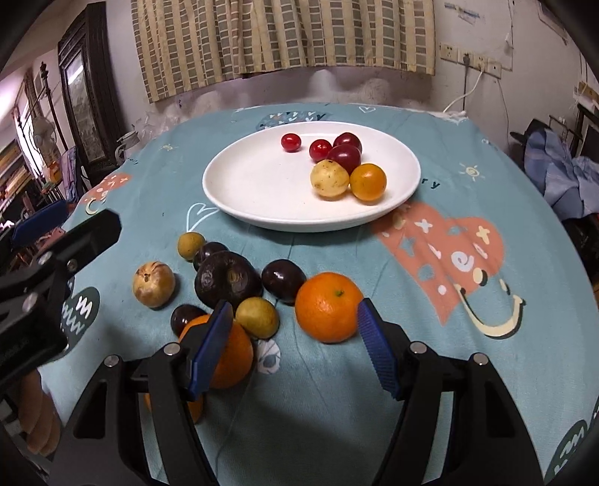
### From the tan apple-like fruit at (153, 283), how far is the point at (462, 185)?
34.5 cm

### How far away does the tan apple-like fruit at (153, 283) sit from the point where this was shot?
15.9 cm

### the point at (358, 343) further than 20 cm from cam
No

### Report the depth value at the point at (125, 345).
14.1 cm

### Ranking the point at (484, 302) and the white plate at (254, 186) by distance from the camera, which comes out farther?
The white plate at (254, 186)

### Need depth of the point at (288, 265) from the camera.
15.7 cm

